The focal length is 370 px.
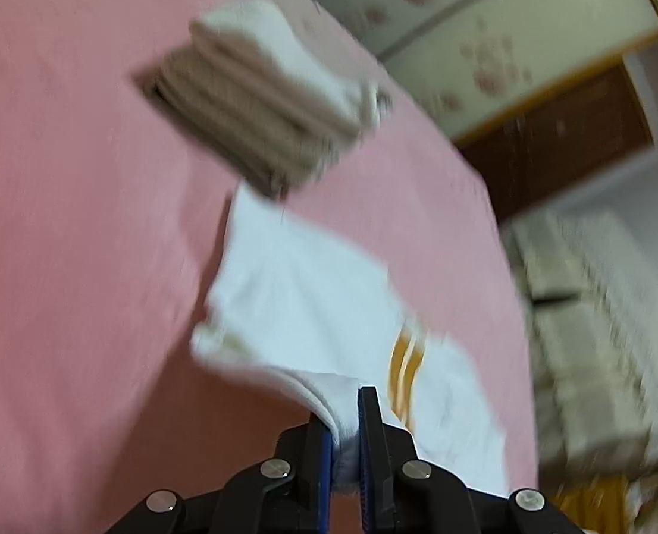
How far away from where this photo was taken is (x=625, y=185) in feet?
7.643

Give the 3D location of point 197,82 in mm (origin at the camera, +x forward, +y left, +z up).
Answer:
(354, 146, 209)

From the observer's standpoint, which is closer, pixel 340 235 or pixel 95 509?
pixel 95 509

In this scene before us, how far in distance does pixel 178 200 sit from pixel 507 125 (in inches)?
117.68

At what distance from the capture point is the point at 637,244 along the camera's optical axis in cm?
157.1

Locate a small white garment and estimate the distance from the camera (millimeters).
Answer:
[304, 295], 360 millimeters

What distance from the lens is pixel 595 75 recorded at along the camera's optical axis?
2060 mm

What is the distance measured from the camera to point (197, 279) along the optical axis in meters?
0.284

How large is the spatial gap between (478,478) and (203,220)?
50.6cm

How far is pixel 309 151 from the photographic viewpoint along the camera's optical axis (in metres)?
0.407

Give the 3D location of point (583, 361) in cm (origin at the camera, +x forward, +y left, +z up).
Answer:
(118.1, -102.9, -35.5)

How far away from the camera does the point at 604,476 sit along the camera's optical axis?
96.7 cm

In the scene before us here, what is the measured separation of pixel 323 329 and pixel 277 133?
22.1 cm

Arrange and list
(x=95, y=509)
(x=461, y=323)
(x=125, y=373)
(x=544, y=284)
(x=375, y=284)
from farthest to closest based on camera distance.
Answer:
(x=544, y=284)
(x=461, y=323)
(x=375, y=284)
(x=125, y=373)
(x=95, y=509)

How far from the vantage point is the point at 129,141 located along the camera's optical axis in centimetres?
29.4

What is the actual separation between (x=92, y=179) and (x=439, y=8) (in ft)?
7.218

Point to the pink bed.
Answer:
[12,260]

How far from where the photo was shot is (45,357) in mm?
166

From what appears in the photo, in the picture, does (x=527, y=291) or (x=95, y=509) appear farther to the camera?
(x=527, y=291)
